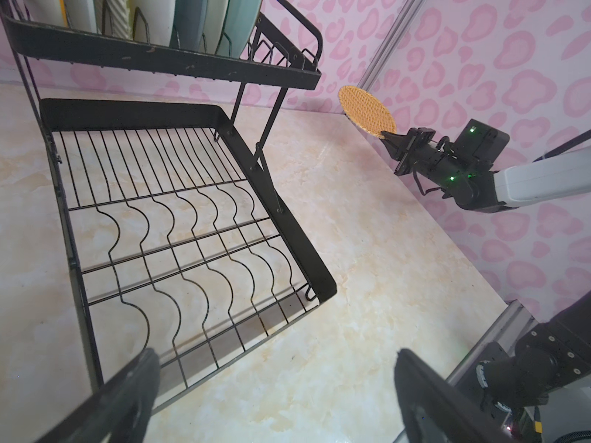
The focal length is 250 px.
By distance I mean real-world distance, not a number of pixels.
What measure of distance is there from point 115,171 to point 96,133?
0.306 ft

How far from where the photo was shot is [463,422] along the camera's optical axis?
0.065 m

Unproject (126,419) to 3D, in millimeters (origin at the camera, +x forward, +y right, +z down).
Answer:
(72, -52, 57)

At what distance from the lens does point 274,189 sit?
1.340ft

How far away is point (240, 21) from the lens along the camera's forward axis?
202 millimetres

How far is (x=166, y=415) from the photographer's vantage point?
0.812 feet

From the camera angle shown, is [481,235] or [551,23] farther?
[481,235]

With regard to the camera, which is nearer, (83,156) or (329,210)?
(83,156)

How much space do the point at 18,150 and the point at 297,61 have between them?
419mm

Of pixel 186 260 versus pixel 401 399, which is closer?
pixel 401 399

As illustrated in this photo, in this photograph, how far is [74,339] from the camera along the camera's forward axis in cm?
24.5

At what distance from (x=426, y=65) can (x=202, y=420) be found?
3.061 feet

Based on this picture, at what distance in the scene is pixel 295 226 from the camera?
0.394 m

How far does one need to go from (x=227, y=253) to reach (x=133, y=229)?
0.138 m

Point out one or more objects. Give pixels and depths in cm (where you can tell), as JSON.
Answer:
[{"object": "orange woven-look plate", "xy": [366, 109], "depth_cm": 67.4}, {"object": "black wire dish rack", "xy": [304, 260]}]

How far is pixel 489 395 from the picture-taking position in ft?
1.409

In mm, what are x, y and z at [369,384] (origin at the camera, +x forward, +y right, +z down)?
(370, 106, 222)

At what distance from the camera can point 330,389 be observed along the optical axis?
0.340m
